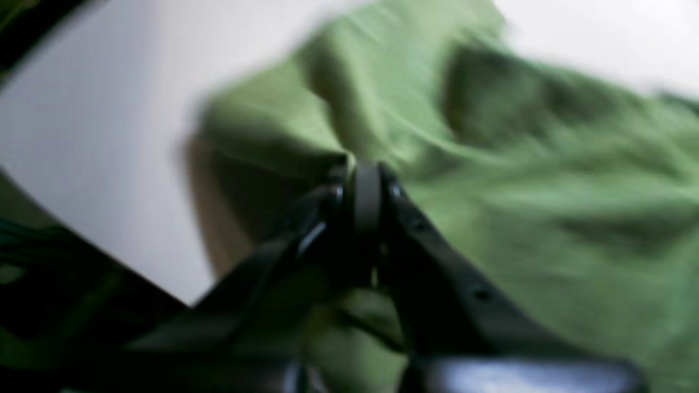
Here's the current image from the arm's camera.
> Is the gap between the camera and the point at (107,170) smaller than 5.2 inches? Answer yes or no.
no
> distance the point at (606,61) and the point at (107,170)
16.1 inches
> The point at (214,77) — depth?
8.8 inches
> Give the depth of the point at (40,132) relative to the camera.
7.8 inches
